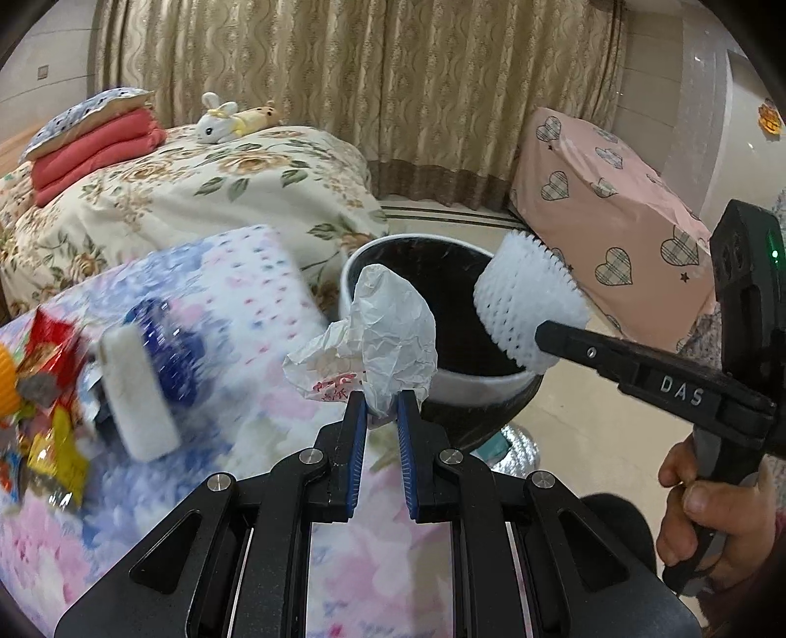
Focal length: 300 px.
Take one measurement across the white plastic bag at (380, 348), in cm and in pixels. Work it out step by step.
Real span ≈ 5.9 cm
Endpoints: (335, 400), (423, 300)
Span in pixels = √((423 - 335)² + (400 - 300)²) = 133 px
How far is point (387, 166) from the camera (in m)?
1.64
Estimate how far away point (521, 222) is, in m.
1.81
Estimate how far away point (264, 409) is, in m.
0.20
